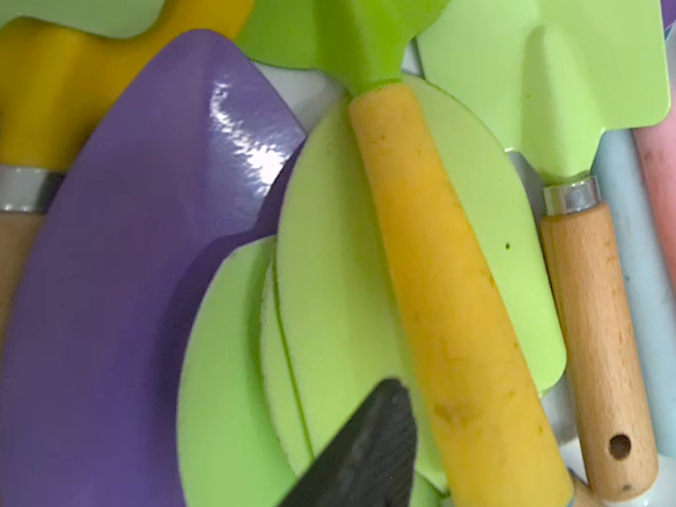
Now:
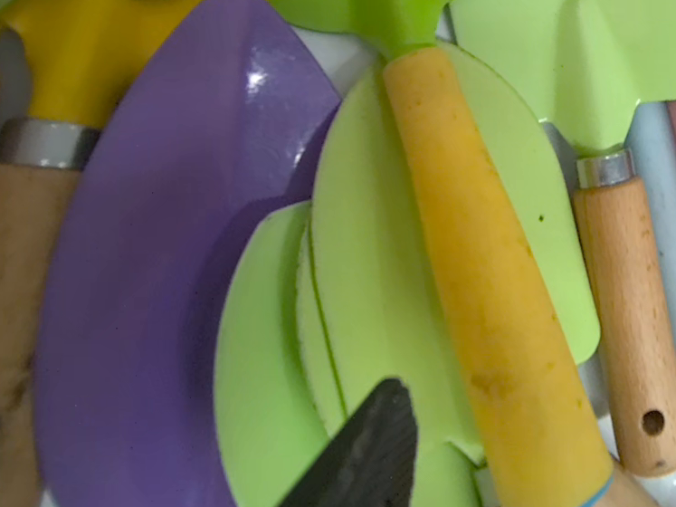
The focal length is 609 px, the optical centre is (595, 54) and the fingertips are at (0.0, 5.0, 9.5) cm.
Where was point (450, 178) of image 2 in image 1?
[414, 211]
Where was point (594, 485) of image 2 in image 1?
out of view
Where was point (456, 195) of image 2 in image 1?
[421, 227]
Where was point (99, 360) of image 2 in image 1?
[61, 401]
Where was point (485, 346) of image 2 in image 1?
[448, 376]
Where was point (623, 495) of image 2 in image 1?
out of view
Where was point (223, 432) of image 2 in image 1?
[187, 469]
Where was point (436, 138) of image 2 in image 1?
[401, 172]
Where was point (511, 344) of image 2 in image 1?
[474, 373]
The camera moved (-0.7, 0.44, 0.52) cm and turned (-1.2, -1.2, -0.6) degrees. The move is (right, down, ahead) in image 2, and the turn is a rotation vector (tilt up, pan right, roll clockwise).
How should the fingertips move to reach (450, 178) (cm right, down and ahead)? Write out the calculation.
Match in image 1: (414, 211)
Lens distortion: small
With the camera's turn undone = (414, 211) rotated by (1.2, 1.2, 0.6) degrees = (427, 195)
Disparity in x = 427 - 450 = -23 px
Pixels from centre = 427 - 595 = -168 px
Depth = (focal length · move right - pixels from centre · move ahead) / disparity = (609 · (-0.7) - (-168) · 0.52) / (-23) = (-426.3 - (-87.36)) / (-23) = -338.94 / (-23) = 14.7 cm
Right of the camera ≈ -3.5 cm
Down from the camera ≈ 2.8 cm
From the fingertips = (right, down, depth) - fingertips = (-3.5, 2.8, 14.7) - (0.0, 5.0, 9.5) = (-3.5, -2.2, 5.2) cm
Would the fingertips close on that exact spot? no
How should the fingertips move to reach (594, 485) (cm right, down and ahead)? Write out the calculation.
Match in image 1: out of view, so can't triangulate
Depth by eye ≈ 12.6 cm
Right of the camera ≈ 0.0 cm
Down from the camera ≈ 8.3 cm
From the fingertips = (right, down, depth) - fingertips = (0.0, 8.3, 12.6) - (0.0, 5.0, 9.5) = (0.0, 3.3, 3.1) cm
Would the fingertips close on that exact spot? no
